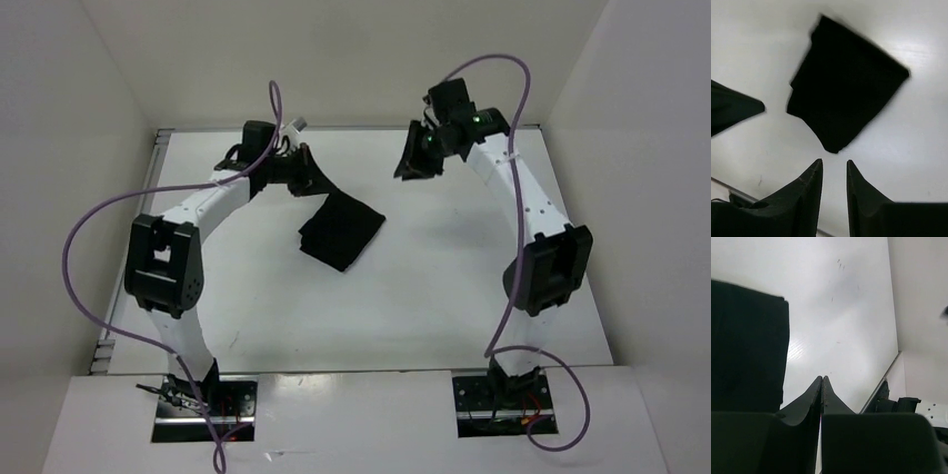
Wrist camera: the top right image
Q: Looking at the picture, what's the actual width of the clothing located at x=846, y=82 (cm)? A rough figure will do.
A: Around 16cm
